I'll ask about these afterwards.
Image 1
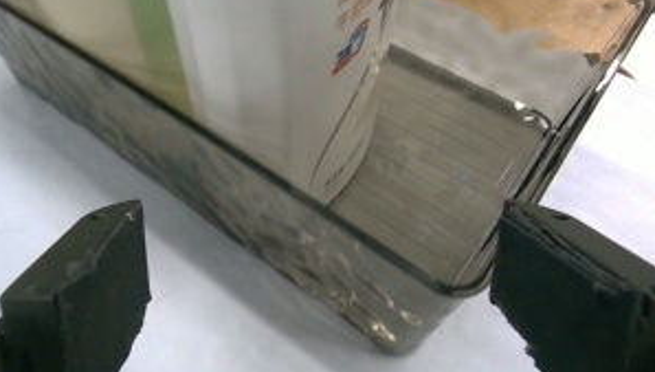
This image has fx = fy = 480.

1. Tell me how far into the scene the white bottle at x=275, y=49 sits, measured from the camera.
It's about 12.3 centimetres away.
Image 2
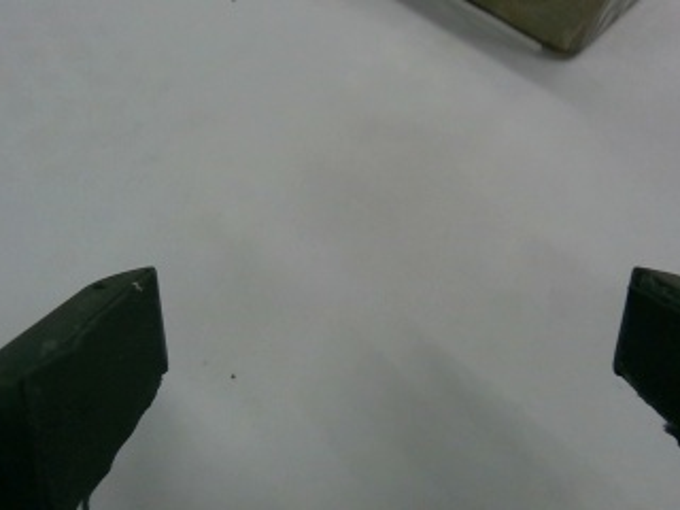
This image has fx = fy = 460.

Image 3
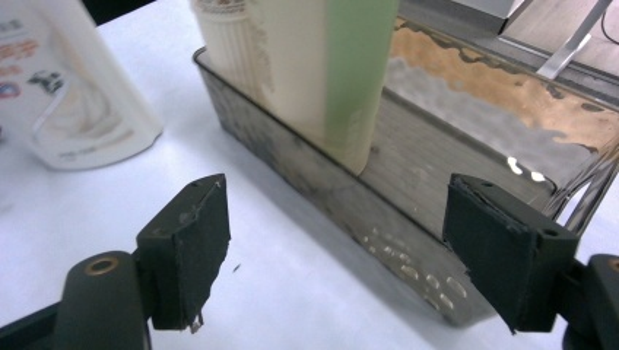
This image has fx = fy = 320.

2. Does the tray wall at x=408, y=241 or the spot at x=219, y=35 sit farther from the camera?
My answer is the spot at x=219, y=35.
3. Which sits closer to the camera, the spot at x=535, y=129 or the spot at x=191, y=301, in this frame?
The spot at x=191, y=301, by the look of it.
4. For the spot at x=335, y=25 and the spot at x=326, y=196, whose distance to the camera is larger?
The more distant is the spot at x=326, y=196.
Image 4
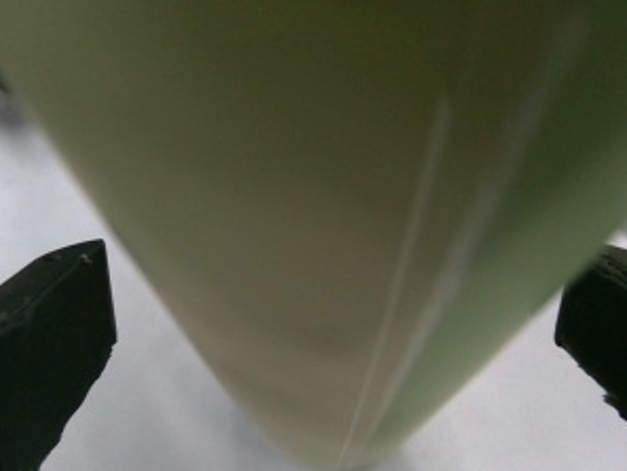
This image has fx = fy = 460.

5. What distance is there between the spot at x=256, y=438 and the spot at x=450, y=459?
Around 7.2 centimetres.
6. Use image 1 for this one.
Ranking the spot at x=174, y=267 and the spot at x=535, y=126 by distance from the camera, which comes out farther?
My answer is the spot at x=535, y=126.
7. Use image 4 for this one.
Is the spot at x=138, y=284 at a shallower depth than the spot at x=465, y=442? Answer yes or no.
no
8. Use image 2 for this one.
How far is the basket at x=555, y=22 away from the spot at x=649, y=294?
My estimate is 15.4 centimetres.
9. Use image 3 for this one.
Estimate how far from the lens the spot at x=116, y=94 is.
The camera is 23.9 centimetres from the spot at x=116, y=94.
